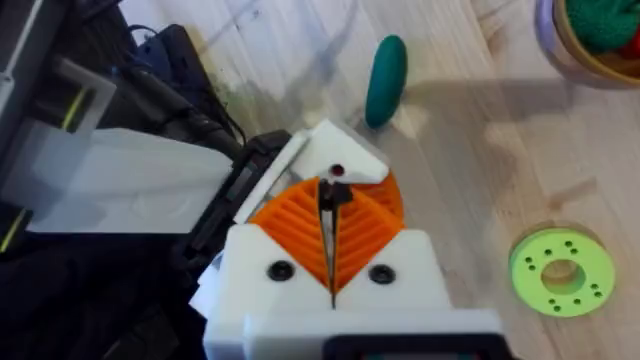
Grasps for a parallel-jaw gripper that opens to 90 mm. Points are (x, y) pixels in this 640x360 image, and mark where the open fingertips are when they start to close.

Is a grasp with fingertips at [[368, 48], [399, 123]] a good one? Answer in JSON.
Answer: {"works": true}

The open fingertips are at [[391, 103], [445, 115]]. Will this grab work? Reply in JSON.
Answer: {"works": false, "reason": "finger_hits_object"}

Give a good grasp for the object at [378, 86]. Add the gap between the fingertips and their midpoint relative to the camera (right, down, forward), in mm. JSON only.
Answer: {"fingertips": [[362, 79], [414, 89]], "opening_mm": 54, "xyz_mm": [64, -92, 372]}

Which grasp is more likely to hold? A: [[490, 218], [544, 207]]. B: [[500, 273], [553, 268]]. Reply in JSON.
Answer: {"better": "B", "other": "misses"}

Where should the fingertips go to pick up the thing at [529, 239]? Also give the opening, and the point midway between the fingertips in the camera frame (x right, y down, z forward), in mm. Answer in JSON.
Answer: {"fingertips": [[506, 291], [556, 268]], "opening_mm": 54, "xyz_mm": [213, 109, 376]}

